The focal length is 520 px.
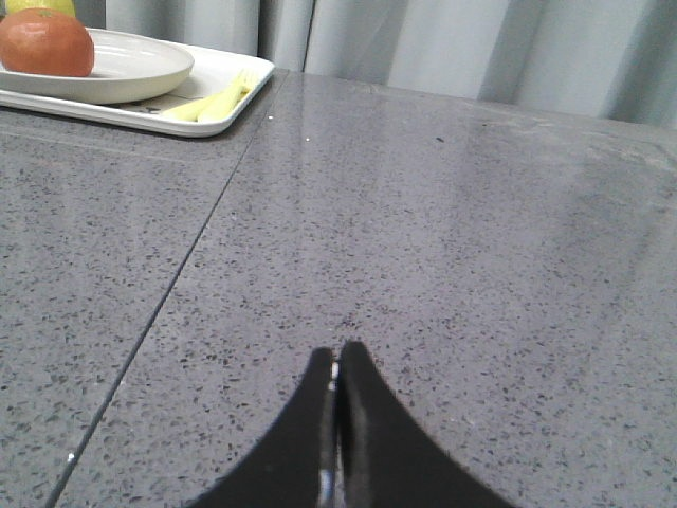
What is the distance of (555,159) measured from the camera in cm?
49.9

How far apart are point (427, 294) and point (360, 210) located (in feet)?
0.311

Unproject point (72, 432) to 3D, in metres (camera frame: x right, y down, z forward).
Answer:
(-0.085, 0.062, 0.171)

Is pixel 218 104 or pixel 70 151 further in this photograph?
pixel 218 104

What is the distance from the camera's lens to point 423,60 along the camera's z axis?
659 millimetres

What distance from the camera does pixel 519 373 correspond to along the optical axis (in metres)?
0.228

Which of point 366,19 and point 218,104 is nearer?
point 218,104

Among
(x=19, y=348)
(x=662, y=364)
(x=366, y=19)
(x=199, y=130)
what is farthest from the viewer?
(x=366, y=19)

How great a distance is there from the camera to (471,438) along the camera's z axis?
19.3 centimetres

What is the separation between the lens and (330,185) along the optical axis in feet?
1.223

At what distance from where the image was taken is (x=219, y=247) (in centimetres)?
28.0

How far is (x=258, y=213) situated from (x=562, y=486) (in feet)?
0.699

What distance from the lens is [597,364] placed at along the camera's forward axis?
0.241 meters

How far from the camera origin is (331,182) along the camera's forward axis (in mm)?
379

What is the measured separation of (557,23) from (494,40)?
8.0 cm

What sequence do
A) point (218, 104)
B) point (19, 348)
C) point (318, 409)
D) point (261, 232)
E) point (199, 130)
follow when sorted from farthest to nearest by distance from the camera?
point (218, 104), point (199, 130), point (261, 232), point (19, 348), point (318, 409)

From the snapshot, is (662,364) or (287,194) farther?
(287,194)

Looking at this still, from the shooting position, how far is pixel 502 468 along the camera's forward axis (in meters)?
0.184

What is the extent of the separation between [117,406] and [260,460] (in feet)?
0.430

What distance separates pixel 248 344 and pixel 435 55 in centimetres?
54.0

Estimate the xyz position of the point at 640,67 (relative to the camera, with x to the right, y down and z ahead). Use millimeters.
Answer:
(386, -220, 664)

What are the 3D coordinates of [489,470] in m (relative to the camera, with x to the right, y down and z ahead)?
(0.053, 0.079, 0.182)

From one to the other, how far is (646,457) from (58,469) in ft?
0.673
